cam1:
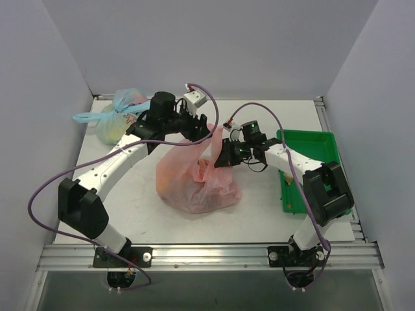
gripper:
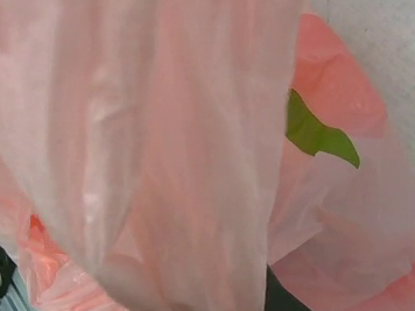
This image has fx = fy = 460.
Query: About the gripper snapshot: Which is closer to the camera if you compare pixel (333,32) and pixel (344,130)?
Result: Pixel (344,130).
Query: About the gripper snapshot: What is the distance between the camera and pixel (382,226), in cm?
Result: 19.1 cm.
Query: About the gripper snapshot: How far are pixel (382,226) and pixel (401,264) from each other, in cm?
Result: 2.1 cm.
